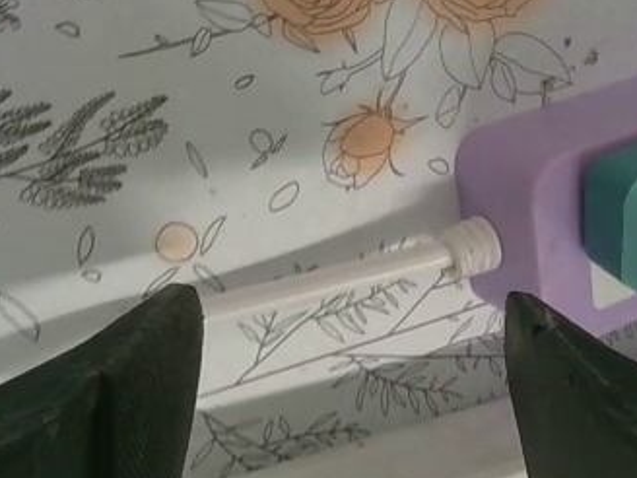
Prompt: Check whether the distance from the camera to pixel column 402, row 115 exceeds 300 mm. True or false?
Response: False

Prompt: Which is the far one, pixel column 43, row 37 or pixel column 389, row 61?
Response: Pixel column 389, row 61

Prompt: Seen from the camera, which is farther off, pixel column 519, row 154 or pixel column 587, row 473?
Response: Pixel column 519, row 154

